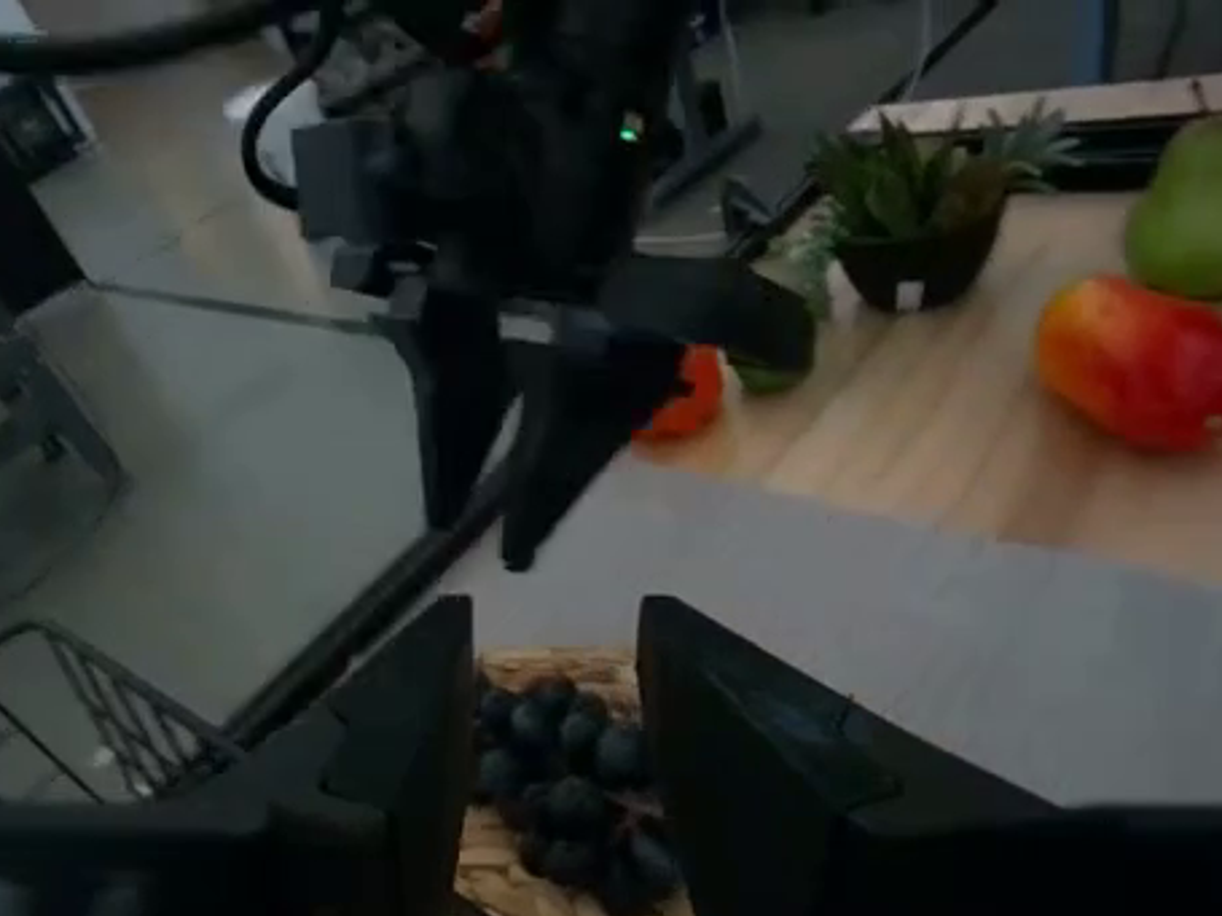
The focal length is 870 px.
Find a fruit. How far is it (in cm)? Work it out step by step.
Pixel: (1140, 353)
Edge pixels: (1120, 437), (1165, 296)
Size in pixels = √((1165 − 1120)² + (437 − 296)²) = 148 px
Real size ≈ 6.7 cm
Depth = focal length × real size / size in pixels = 870 × 6.7 / 148 = 39.4 cm
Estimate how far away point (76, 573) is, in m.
2.407
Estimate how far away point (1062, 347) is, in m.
0.420
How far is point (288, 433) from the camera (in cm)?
265.9
